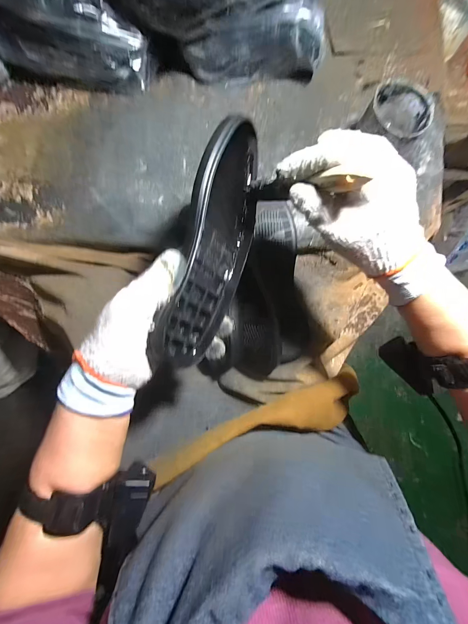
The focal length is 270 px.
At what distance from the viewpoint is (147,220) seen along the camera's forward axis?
0.452m

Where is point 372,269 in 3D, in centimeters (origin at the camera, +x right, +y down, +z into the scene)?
(13.0, -4.0, 25.4)

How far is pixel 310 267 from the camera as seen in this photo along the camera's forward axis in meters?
0.501

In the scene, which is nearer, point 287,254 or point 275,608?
point 275,608

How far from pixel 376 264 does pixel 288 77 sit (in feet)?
1.505

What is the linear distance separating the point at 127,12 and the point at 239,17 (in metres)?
0.157

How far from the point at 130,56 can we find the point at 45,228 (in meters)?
0.300

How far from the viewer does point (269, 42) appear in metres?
0.428

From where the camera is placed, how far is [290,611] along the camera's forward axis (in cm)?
16.8

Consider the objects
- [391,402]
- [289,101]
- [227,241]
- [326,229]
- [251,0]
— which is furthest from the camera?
[391,402]

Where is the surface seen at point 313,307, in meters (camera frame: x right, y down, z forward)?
(0.142, -0.008, 0.482)

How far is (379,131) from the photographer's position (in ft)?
1.296

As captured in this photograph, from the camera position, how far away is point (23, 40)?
416 millimetres

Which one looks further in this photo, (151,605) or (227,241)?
(227,241)

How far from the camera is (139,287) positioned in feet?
0.760

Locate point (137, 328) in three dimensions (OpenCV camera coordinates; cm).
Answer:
(-8.3, 1.4, 23.1)

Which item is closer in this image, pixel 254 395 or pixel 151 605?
pixel 151 605

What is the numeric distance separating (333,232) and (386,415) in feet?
3.185

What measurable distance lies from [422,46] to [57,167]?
70.5 centimetres

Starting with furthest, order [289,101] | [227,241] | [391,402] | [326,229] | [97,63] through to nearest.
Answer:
[391,402]
[289,101]
[97,63]
[227,241]
[326,229]

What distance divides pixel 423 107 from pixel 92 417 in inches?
23.76

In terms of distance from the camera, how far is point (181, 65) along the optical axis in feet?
1.576

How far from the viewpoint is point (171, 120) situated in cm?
48.1
